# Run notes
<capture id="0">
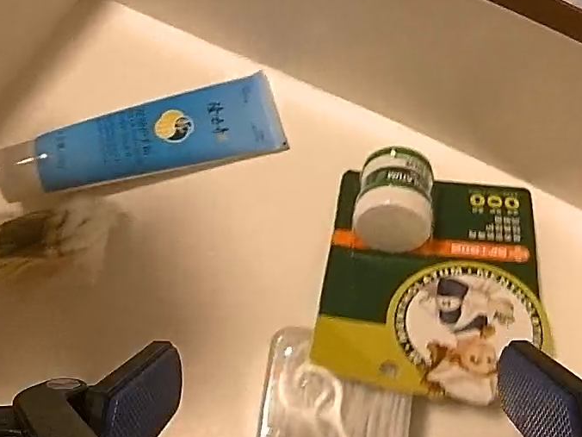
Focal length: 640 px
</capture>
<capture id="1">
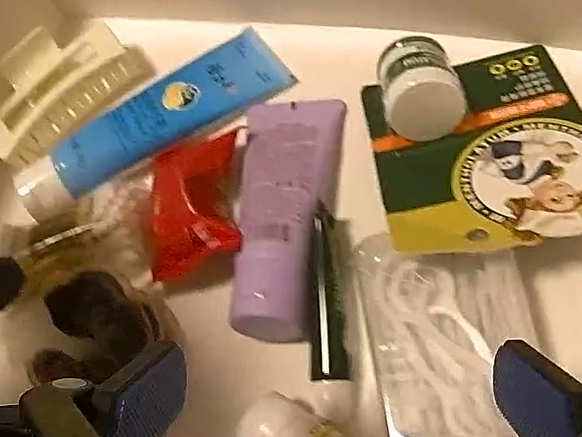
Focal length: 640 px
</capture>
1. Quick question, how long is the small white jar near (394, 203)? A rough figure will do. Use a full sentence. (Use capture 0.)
Lengthwise, the small white jar near (394, 203) comes in at around 43 millimetres.
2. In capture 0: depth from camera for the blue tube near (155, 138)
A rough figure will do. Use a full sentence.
The blue tube near (155, 138) lies at roughly 294 millimetres from the camera.
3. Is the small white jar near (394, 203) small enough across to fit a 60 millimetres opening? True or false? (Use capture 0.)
True.
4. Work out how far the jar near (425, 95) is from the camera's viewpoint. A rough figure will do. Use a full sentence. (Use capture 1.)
Measured from the camera, the jar near (425, 95) is 242 millimetres away.
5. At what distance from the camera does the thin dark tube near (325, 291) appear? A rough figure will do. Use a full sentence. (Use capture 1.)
Looking through the camera, the thin dark tube near (325, 291) is about 236 millimetres away.
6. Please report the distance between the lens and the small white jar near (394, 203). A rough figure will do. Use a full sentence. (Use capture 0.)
The small white jar near (394, 203) appears at a camera distance of 247 millimetres.
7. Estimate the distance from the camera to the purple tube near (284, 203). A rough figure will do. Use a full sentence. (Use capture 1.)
Along the camera's viewing axis, the purple tube near (284, 203) is 253 millimetres out.
